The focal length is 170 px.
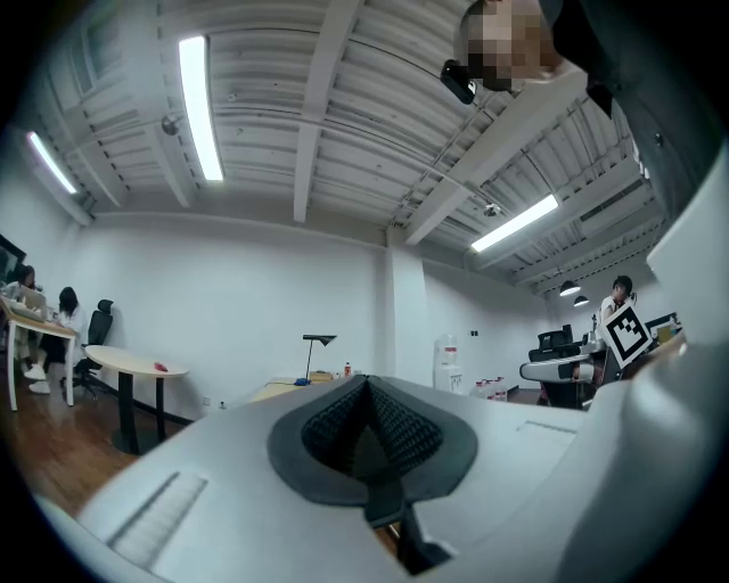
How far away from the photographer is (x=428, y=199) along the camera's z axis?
205.1cm

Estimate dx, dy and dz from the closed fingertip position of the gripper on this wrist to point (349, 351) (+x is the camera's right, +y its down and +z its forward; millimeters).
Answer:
(-190, 715, 1925)

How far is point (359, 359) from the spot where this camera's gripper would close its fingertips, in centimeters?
210.4

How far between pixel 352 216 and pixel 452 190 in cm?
148.6

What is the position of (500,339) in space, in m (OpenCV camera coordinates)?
(3.050, 1.129, 3.127)

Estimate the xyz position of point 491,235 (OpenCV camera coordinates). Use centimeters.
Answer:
(167.5, -71.5, 187.9)

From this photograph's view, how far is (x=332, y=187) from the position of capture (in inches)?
79.55

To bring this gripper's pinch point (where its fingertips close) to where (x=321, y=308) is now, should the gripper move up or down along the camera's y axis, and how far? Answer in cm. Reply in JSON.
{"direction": "down", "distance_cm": 17.8}

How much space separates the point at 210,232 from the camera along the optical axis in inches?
70.07

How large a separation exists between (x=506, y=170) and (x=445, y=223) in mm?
1190

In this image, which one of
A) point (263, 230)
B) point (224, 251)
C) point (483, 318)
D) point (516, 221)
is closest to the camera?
point (516, 221)

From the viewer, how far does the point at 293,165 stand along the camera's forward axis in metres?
1.683

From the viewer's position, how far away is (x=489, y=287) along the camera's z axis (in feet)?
11.303

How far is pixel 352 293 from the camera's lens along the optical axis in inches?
89.65

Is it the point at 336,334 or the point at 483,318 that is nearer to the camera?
the point at 336,334

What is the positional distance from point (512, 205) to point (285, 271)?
11.278 ft

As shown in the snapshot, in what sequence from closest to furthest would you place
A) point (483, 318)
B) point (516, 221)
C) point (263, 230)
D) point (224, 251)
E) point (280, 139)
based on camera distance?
point (280, 139)
point (516, 221)
point (224, 251)
point (263, 230)
point (483, 318)

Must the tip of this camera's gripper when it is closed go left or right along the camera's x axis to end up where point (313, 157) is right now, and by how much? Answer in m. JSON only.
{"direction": "left", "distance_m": 0.498}

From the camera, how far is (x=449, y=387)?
1989 millimetres

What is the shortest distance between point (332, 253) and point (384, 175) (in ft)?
4.030

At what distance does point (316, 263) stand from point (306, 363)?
1267 mm

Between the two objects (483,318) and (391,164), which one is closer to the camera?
(391,164)

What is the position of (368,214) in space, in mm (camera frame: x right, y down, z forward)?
(72, -1153, 2494)

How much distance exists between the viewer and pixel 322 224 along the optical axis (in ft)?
7.615

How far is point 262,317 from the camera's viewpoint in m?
1.789

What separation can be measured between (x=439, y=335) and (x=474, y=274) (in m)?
1.742
